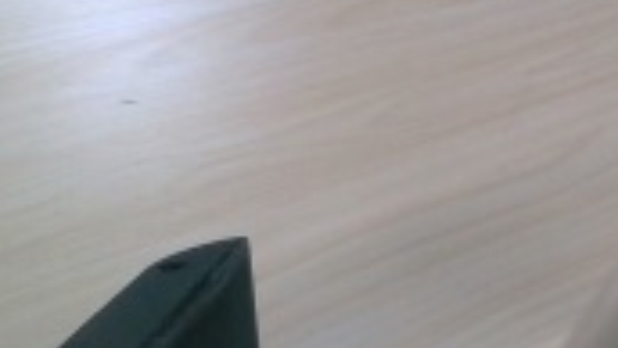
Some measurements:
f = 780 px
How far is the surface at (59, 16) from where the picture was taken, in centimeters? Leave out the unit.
36.5
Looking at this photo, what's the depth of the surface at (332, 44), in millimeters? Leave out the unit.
384
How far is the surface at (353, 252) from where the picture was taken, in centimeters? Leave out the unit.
29.6
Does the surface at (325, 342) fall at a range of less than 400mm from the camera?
Yes.
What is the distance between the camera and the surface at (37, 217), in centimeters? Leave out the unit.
28.8
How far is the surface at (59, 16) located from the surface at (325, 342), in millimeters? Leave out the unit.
192
